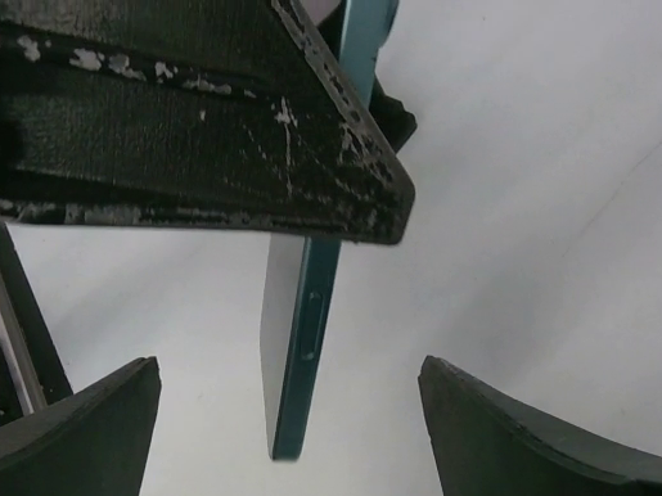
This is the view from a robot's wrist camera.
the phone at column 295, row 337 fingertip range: 3.0 centimetres
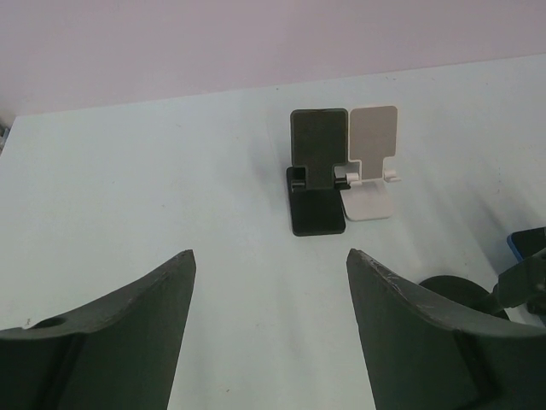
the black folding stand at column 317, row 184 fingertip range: 26.7 centimetres
